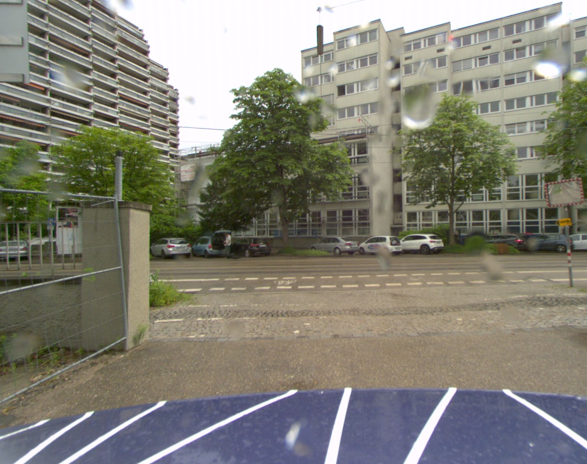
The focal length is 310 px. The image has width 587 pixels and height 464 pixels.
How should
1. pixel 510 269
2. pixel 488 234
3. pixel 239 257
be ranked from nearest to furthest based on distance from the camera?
1. pixel 510 269
2. pixel 239 257
3. pixel 488 234

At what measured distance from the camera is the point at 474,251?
21268 millimetres

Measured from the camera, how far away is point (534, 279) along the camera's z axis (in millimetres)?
9816

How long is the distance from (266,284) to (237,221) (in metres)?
17.8

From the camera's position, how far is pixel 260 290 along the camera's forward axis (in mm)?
10520

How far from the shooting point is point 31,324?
4591 millimetres

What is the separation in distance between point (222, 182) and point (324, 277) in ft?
58.7

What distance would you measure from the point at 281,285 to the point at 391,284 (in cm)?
388

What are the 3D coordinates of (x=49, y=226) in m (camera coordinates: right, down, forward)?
(-19.14, -0.46, 29.01)

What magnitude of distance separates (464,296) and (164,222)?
104 feet

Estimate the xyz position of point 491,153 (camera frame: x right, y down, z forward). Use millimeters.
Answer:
(15059, -5953, 21166)

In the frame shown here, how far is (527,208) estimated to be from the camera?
2955cm

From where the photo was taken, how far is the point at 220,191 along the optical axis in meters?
28.3

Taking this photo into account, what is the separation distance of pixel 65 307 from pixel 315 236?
28464mm

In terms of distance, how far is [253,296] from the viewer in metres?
9.74

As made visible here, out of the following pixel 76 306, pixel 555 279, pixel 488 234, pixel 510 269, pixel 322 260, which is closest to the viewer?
pixel 76 306

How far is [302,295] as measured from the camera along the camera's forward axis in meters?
9.54

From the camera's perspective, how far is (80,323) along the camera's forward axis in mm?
4376

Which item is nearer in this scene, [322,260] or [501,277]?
[501,277]

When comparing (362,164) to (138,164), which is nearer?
(138,164)

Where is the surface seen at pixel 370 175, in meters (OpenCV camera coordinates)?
(8.08, -5.78, 30.72)

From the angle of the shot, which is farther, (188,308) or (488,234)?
(488,234)

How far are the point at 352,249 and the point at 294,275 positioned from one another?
10.9 metres
